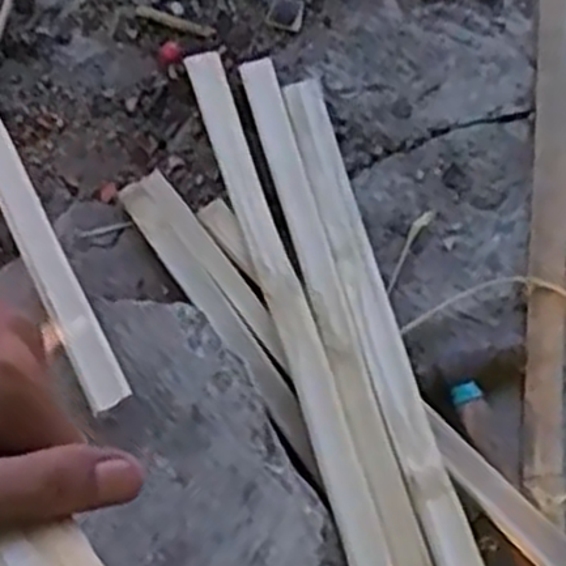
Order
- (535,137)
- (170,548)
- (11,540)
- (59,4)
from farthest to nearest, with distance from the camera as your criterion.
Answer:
(59,4), (535,137), (170,548), (11,540)

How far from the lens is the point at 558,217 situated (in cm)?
70.0

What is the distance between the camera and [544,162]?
715mm

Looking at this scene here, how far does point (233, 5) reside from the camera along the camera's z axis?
2.631ft

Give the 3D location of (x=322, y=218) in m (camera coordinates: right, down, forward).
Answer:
(0.028, -0.045, 0.702)

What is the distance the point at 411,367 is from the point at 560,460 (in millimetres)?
115

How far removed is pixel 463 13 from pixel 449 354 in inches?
11.59

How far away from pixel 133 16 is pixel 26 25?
85 millimetres

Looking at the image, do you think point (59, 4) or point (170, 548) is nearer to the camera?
point (170, 548)

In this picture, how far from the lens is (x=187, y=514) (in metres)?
0.59

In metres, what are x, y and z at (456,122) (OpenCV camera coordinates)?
(0.130, -0.119, 0.740)

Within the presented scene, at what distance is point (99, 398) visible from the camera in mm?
594

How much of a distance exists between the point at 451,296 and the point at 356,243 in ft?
0.25

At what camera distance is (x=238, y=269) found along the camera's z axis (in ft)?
2.25

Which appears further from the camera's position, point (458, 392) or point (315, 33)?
point (315, 33)

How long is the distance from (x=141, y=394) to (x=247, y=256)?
12.8 cm

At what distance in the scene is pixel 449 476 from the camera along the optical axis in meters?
0.61

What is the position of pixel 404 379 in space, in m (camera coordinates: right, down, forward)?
(0.079, 0.063, 0.635)

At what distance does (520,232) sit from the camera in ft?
2.30

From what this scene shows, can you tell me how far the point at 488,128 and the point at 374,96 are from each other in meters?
0.09

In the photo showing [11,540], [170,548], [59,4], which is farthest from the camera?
[59,4]

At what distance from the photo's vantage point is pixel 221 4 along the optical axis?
0.80 metres
